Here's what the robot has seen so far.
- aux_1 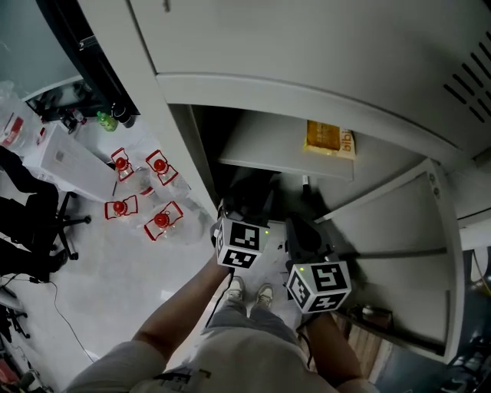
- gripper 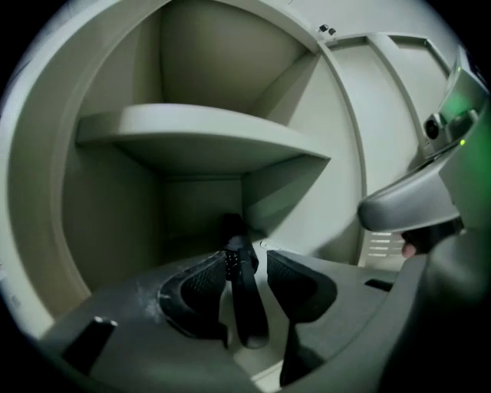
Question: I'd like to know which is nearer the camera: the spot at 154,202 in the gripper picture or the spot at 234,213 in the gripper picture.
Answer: The spot at 154,202 in the gripper picture.

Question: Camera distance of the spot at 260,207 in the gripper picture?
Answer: 35.2 cm.

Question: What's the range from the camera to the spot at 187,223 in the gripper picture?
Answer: 38.0 cm.

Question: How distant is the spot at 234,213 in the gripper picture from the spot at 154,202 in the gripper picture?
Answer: 28.0 cm.

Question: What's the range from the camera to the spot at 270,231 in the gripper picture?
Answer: 31.9 cm.

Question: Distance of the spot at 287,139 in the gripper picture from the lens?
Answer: 11.1 cm.

